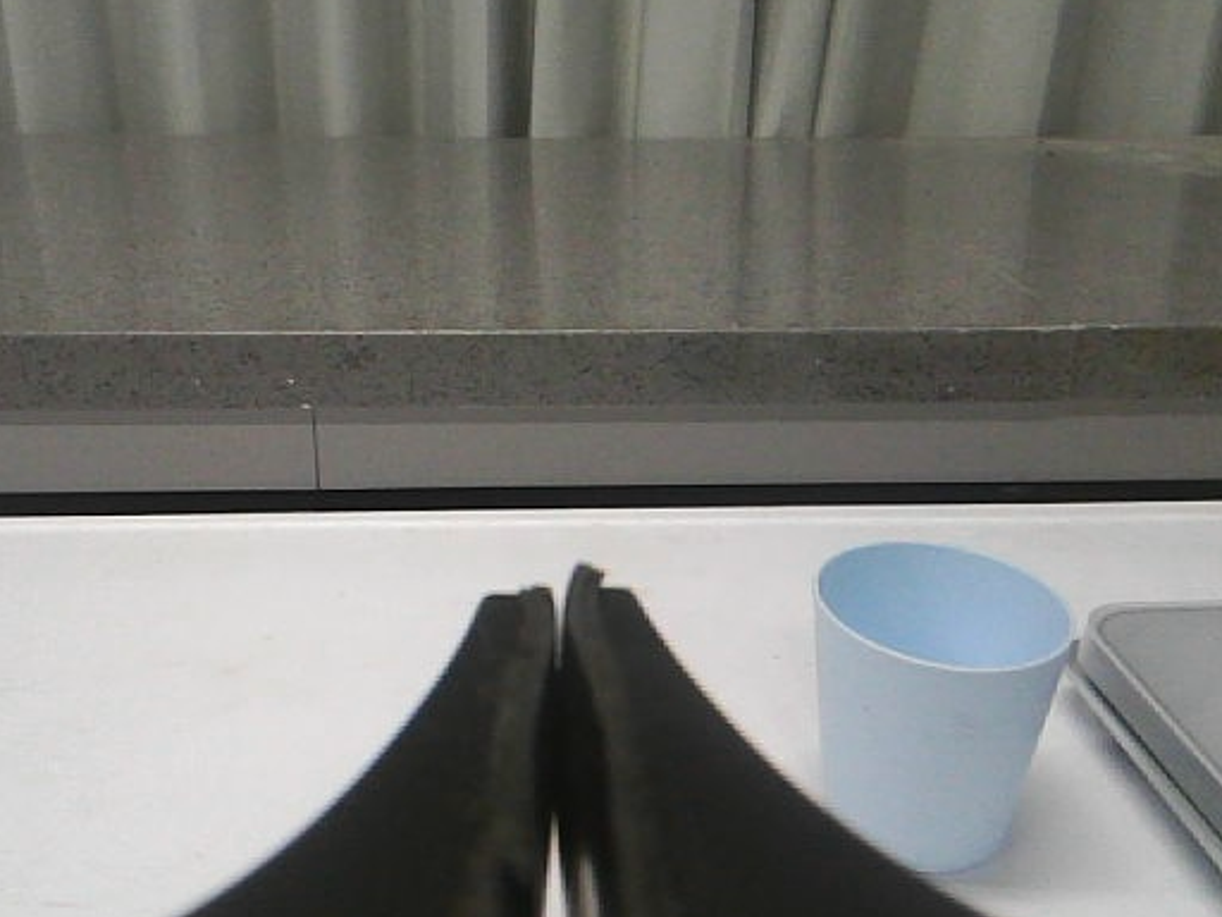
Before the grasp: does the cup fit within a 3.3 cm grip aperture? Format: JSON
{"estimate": false}
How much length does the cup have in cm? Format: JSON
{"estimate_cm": 10.3}
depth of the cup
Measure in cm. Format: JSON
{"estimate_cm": 33.9}
